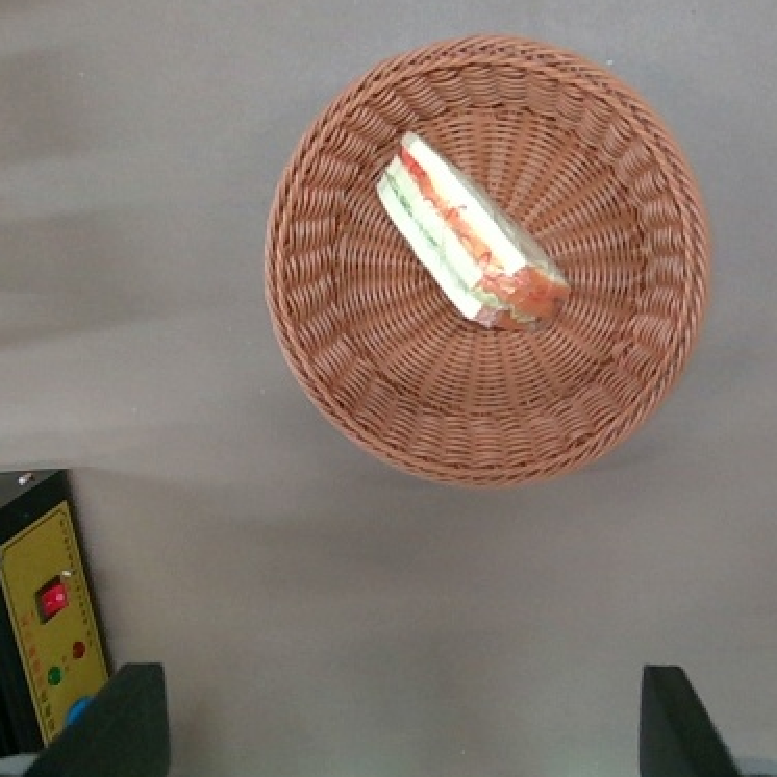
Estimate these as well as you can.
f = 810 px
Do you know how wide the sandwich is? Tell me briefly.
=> It's about 5.7 cm across.
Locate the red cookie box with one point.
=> I can't find the red cookie box in this picture.
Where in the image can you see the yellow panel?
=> (46,628)
